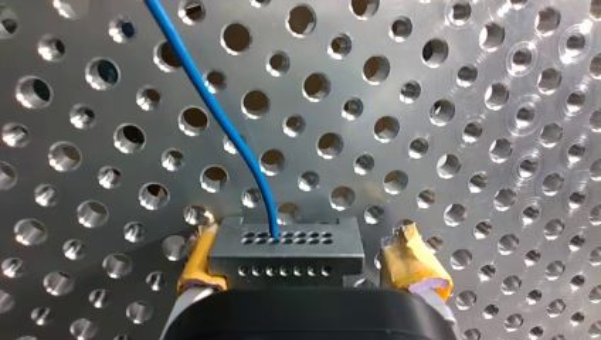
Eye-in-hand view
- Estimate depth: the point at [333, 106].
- about 14.0 centimeters
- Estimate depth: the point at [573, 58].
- about 14.8 centimeters
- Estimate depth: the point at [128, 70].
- about 12.6 centimeters
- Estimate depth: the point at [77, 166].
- about 13.2 centimeters
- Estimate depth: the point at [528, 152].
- about 15.8 centimeters
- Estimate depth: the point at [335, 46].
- about 13.7 centimeters
